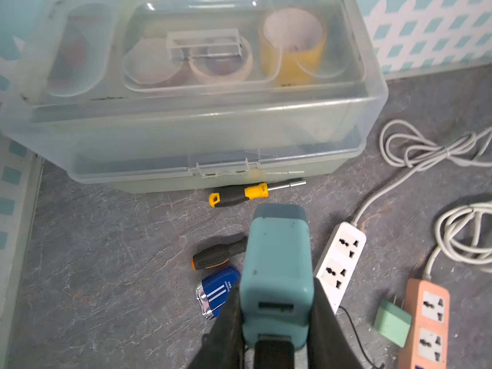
Distance of the white power strip at (x=341, y=254) from the lens? (Unit: cm) Just the number. 34.0
Before the grasp: does the teal USB charger at (x=276, y=281) fit within a 6 centimetres grip aperture? Yes.
